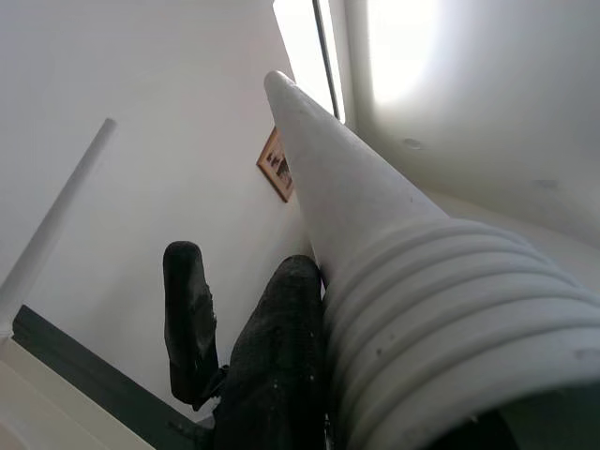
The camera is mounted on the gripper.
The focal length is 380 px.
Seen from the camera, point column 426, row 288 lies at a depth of 7.4 cm.
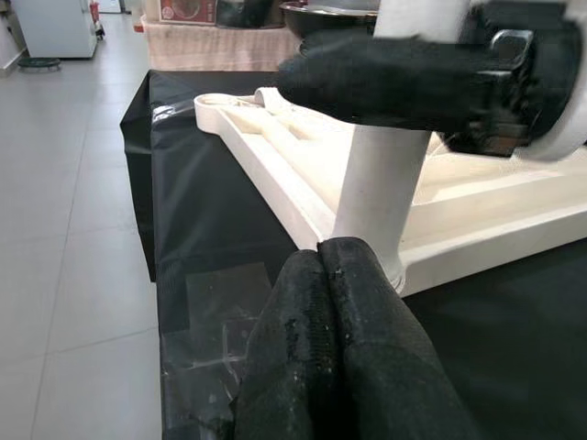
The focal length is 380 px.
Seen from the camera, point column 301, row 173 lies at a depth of 30.7 cm.
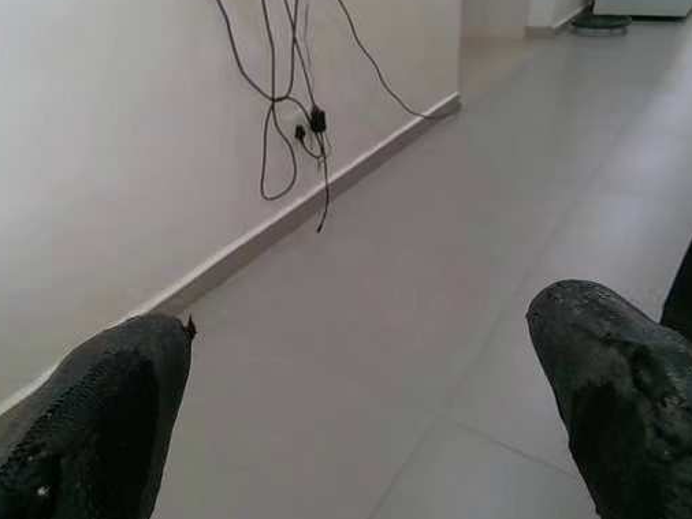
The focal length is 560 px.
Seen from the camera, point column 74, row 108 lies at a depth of 93.0 cm.
